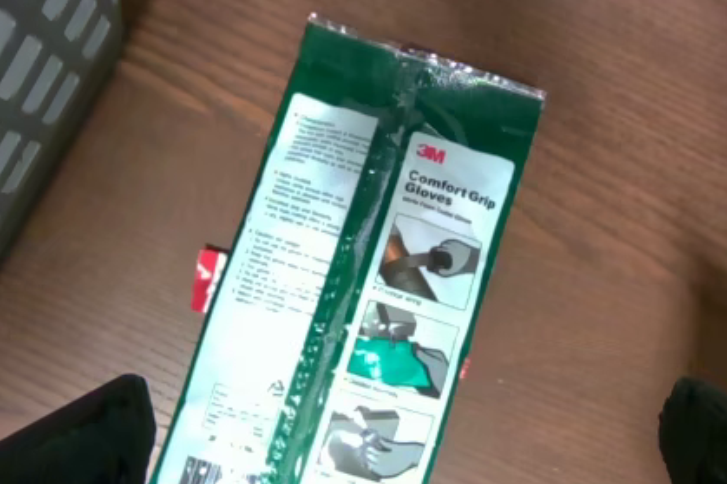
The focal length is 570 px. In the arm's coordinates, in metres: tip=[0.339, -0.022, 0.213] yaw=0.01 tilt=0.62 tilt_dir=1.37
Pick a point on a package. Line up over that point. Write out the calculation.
Package: pixel (307, 425)
Spot straight below the gripper: (343, 332)
Offset right in the picture ≈ -0.016 m
Offset up in the picture ≈ -0.047 m
Picture right, in the arm's axes = (cos(yaw), sin(yaw)) = (cos(0.01), sin(0.01)) = (1.000, 0.010)
Picture up, in the arm's axes = (-sin(yaw), cos(yaw)) = (-0.010, 1.000)
Move = offset right * picture right + offset up * picture up = -0.016 * (1.000, 0.010) + (-0.047) * (-0.010, 1.000) = (-0.016, -0.047) m
Goal = tip + move = (0.339, -0.022) + (-0.016, -0.047) = (0.323, -0.069) m
Distance to move = sqrt((-0.016)^2 + (-0.047)^2) = 0.050 m
Lined up before moving (within 0.02 m)? 0.050 >= 0.02, so no
